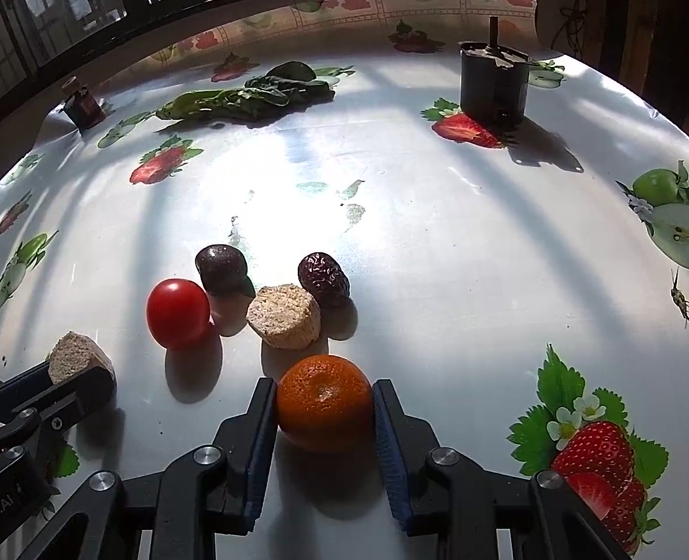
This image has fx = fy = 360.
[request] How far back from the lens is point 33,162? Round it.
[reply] 40 cm, roughly.
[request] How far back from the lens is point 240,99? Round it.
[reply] 29 cm, roughly.
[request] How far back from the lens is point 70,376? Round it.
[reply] 11 cm, roughly.
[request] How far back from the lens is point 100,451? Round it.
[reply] 12 cm, roughly.
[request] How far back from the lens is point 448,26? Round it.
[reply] 40 cm, roughly.
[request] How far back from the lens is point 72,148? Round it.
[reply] 39 cm, roughly.
